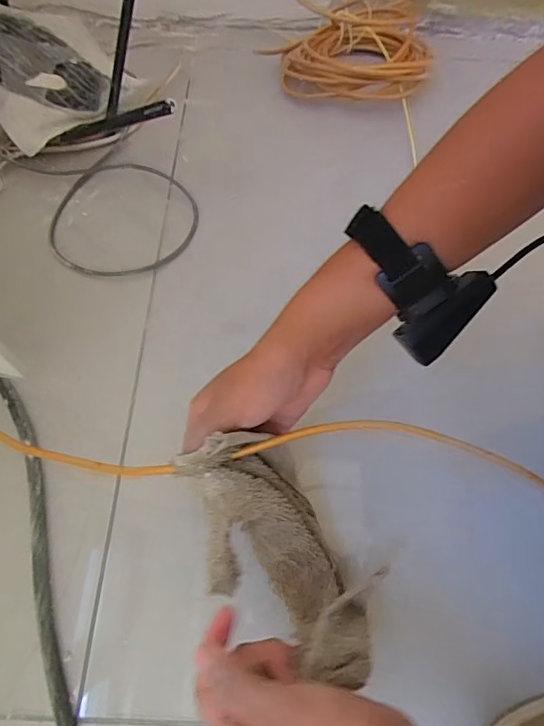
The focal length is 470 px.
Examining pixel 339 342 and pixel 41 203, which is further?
pixel 41 203

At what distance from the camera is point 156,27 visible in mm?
718

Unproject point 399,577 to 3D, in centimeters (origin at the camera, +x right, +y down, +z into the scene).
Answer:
(10.4, 17.6, 38.7)

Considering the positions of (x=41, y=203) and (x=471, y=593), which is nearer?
(x=471, y=593)

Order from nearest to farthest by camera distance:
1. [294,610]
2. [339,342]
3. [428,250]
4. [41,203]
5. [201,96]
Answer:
[428,250]
[339,342]
[294,610]
[41,203]
[201,96]

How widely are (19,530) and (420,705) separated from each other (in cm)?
34.8

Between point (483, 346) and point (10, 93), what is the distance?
590 millimetres

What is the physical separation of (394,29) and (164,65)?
0.348 metres

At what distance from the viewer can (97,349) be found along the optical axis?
48.2cm

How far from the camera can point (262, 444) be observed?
0.316 metres

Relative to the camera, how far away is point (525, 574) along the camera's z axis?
1.223 ft

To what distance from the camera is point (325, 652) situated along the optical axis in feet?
0.876

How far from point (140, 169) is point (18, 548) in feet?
1.371

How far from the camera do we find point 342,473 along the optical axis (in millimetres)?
426

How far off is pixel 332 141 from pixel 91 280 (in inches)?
14.46

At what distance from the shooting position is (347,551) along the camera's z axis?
0.397 m

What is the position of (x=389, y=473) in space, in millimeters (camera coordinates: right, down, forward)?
(106, 99, 424)

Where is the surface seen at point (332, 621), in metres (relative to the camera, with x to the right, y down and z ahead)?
(0.038, 0.159, 0.291)

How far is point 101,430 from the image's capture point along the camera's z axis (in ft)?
1.485

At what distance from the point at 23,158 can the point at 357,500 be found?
21.09 inches

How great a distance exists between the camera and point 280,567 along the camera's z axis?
35.2 cm

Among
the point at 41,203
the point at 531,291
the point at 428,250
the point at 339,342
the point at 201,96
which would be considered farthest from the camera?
the point at 201,96

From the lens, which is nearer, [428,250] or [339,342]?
[428,250]
